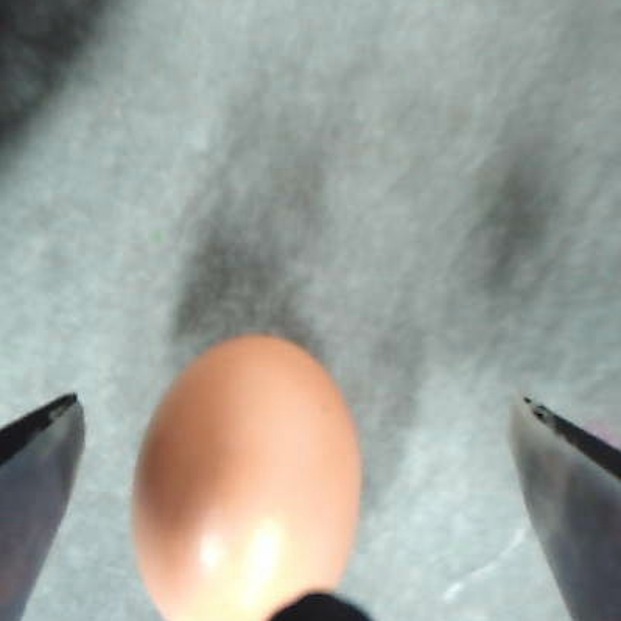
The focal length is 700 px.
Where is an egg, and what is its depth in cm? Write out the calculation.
Position in the image: (248, 491)
Endpoints: (133, 494), (360, 494)
Size in pixels = 360 − 133 = 227 px
Actual size ≈ 4.1 cm
Distance = focal length × actual size / size in pixels = 700 × 4.1 / 227 = 12.6 cm
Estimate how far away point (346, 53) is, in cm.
14.7
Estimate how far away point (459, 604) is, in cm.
15.4
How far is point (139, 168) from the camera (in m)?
0.153
